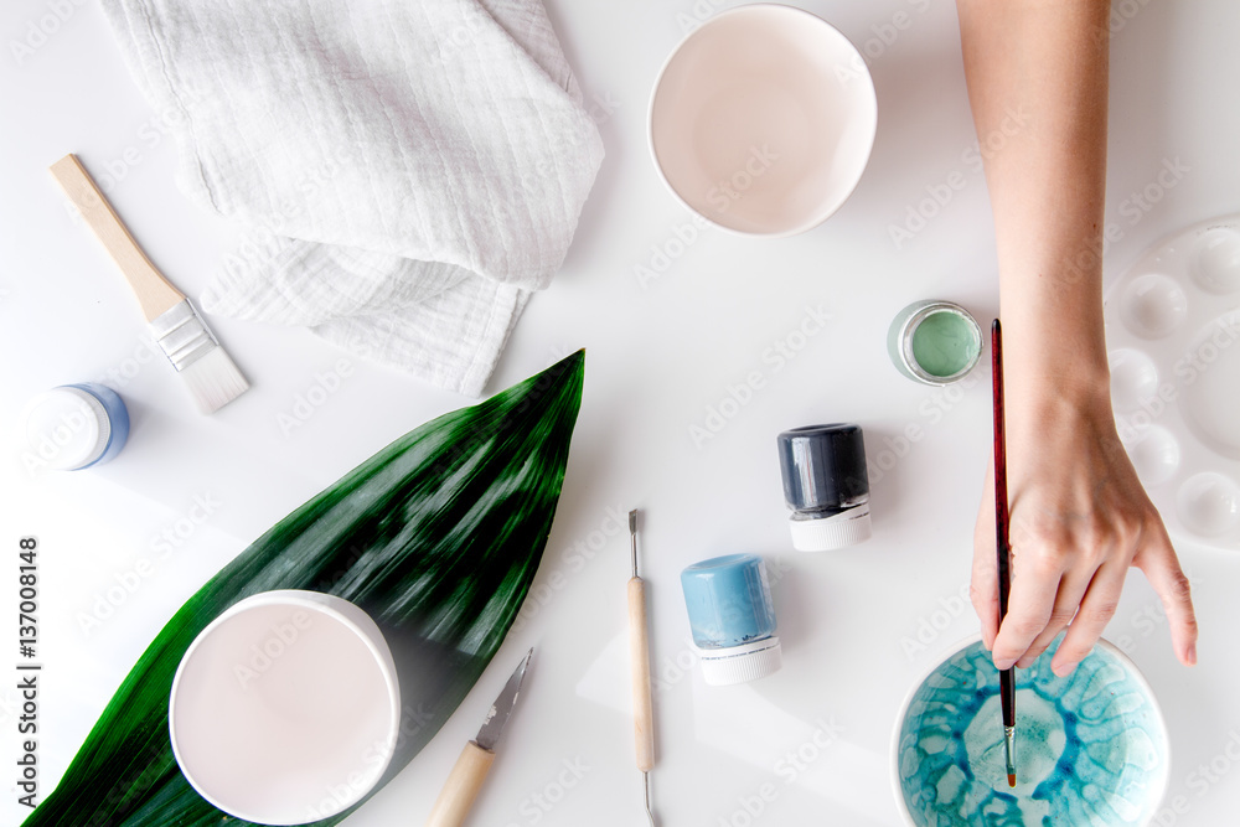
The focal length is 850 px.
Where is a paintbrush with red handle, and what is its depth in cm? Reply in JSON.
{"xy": [1002, 531], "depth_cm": 32.1}
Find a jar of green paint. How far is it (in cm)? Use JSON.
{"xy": [934, 342], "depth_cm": 36.2}
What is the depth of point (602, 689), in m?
0.37
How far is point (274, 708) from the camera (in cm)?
34.1
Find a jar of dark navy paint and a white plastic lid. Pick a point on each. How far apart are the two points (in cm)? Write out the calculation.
Jar of dark navy paint: pixel (826, 486), depth ~ 34.2 cm
White plastic lid: pixel (740, 662), depth ~ 34.3 cm
Gap across the image ~ 7.9 cm
Depth gap = 34.3 - 34.2 = 0.1 cm
Total distance = sqrt(gap across the image**2 + depth gap**2) = sqrt(7.9**2 + 0.1**2) = 7.9 cm
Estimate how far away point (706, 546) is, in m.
0.37
